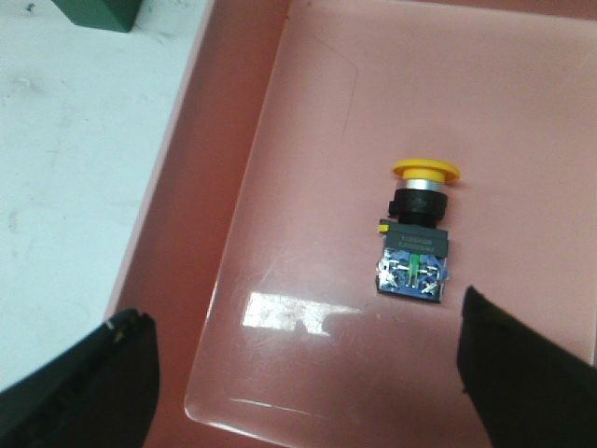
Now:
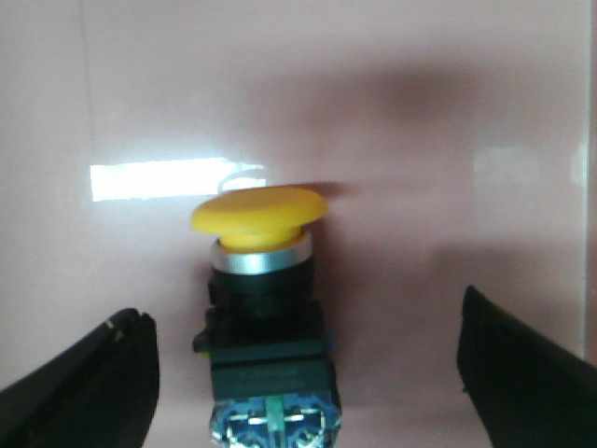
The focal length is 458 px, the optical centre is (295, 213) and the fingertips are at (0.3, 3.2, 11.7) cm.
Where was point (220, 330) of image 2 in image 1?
[391, 218]
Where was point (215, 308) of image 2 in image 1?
[391, 214]
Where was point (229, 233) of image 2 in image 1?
[409, 166]
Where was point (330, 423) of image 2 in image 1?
[442, 277]
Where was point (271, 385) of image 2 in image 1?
[416, 246]
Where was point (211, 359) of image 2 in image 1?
[388, 229]
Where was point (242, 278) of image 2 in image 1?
[411, 190]
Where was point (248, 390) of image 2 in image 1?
[404, 246]
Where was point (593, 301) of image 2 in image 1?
out of view
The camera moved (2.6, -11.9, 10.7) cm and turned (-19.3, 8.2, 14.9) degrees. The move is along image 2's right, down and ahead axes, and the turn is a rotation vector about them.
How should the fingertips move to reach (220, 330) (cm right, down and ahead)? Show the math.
Same point in image 1: (391, 218)
Lens distortion: small
Corrected for the turn = (391, 218) rotated by (19.3, -8.2, -14.9) degrees = (305, 43)
Parallax in y = 43 - 330 = -287 px
Pixels from centre = 43 - 213 = -170 px
Depth = (focal length × move down - pixels from centre × move ahead) / parallax = (458 × (-11.9) - (-170) × 10.7) / (-287) = (-5450.2 - (-1819)) / (-287) = -3631.2 / (-287) = 12.7 cm
Right of the camera = (x - centre x) × depth / focal length = (220 - 295) × 12.7 / 458 = -2.1 cm
Down from the camera = (y - centre y) × depth / focal length = (330 - 213) × 12.7 / 458 = 3.2 cm
From the fingertips = (right, down, depth) - fingertips = (-2.1, 3.2, 12.7) - (0.3, 3.2, 11.7) = (-2.4, 0.0, 1.0) cm
Between the fingers? maybe
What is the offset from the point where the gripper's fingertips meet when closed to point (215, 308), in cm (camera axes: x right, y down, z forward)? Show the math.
Same point in image 1: (391, 214)
Lens distortion: small
Corrected for the turn = (391, 214) rotated by (19.3, -8.2, -14.9) degrees = (304, 39)
Parallax in y = 39 - 308 = -269 px
Pixels from centre = 39 - 213 = -174 px
Depth = (focal length × move down - pixels from centre × move ahead) / parallax = (458 × (-11.9) - (-174) × 10.7) / (-269) = (-5450.2 - (-1861.8)) / (-269) = -3588.4 / (-269) = 13.3 cm
Right of the camera = (x - centre x) × depth / focal length = (215 - 295) × 13.3 / 458 = -2.3 cm
Down from the camera = (y - centre y) × depth / focal length = (308 - 213) × 13.3 / 458 = 2.8 cm
From the fingertips = (right, down, depth) - fingertips = (-2.3, 2.8, 13.3) - (0.3, 3.2, 11.7) = (-2.6, -0.4, 1.6) cm
Between the fingers? no
